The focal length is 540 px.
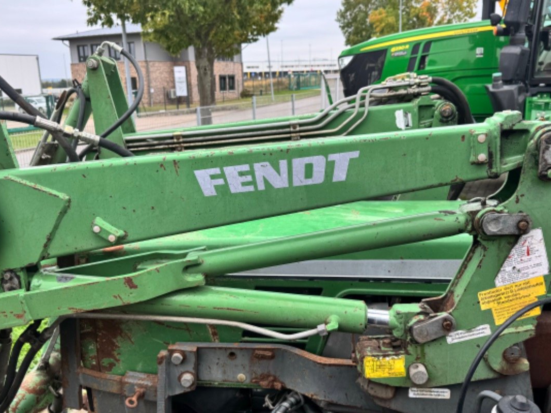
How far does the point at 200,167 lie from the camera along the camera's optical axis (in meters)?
1.74

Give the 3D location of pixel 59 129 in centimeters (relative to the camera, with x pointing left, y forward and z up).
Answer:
(74, 184, 27)

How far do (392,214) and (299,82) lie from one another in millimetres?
40656

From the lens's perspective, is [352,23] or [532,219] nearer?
[532,219]

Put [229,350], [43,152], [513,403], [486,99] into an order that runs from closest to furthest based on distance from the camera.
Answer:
[513,403] < [229,350] < [43,152] < [486,99]

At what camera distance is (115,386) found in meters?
2.10

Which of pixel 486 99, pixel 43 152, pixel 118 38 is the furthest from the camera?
pixel 118 38

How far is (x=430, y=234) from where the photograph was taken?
1808 mm

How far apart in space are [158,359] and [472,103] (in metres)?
6.49

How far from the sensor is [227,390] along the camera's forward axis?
2.15 meters

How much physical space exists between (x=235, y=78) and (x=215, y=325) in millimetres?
43498

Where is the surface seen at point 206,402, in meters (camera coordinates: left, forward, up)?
(0.28, 2.16, -0.79)

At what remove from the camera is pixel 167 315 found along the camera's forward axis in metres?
1.90

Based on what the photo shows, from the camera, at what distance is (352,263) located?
81.4 inches

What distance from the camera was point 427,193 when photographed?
2.99m

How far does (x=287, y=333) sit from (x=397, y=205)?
84cm

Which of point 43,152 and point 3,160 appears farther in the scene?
point 43,152

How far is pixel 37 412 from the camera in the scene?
2.53 meters

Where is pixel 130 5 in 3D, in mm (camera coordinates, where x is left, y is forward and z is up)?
(3094, 11422, 4293)

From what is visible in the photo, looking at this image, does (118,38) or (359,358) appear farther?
(118,38)

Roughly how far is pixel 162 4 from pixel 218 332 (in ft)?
37.1

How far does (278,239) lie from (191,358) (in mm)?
571

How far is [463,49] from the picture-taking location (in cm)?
739
